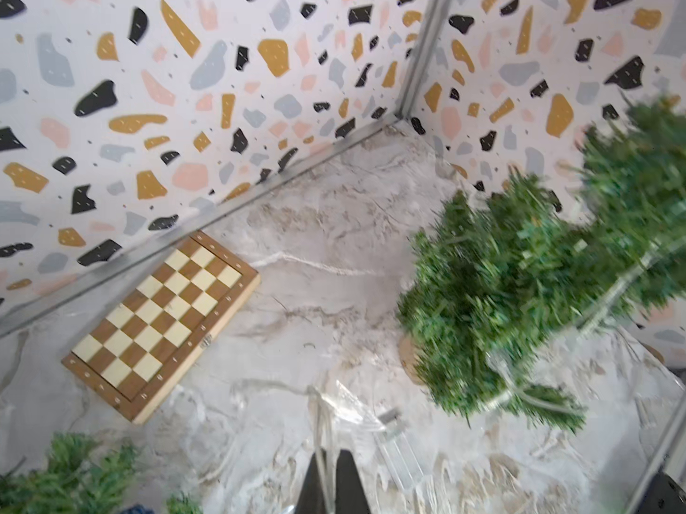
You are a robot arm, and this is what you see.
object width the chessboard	12.8 centimetres
